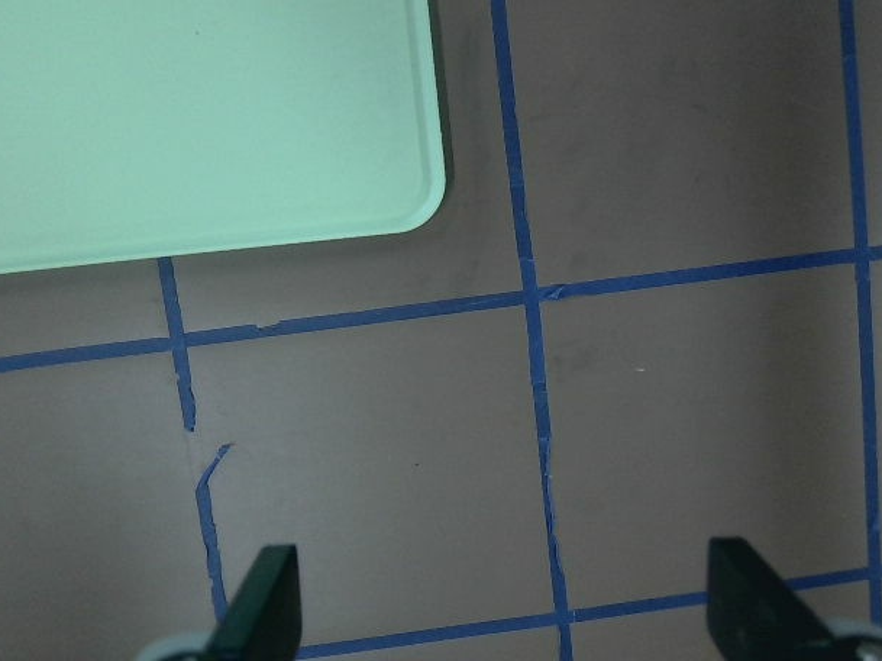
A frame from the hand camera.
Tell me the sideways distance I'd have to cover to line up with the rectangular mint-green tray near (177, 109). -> 192 millimetres left.
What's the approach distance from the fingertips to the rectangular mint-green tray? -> 293 millimetres.
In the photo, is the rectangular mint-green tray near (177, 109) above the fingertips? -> Yes.
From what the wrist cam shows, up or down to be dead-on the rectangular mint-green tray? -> Up.
